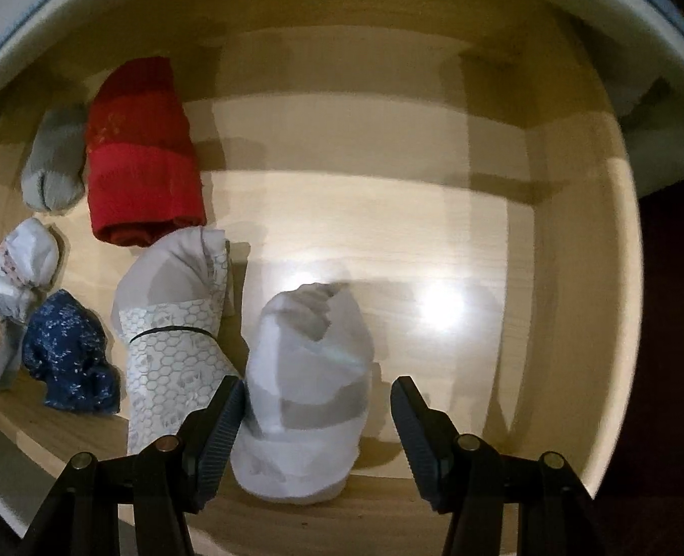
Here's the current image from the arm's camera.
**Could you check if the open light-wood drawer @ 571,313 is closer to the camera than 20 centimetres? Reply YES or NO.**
YES

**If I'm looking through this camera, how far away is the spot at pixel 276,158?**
16.0 centimetres

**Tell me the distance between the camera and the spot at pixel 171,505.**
4.5 centimetres

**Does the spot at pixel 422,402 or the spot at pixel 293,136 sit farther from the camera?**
the spot at pixel 293,136

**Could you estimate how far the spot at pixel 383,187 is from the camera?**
15.6 centimetres

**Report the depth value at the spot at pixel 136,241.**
13.4 centimetres

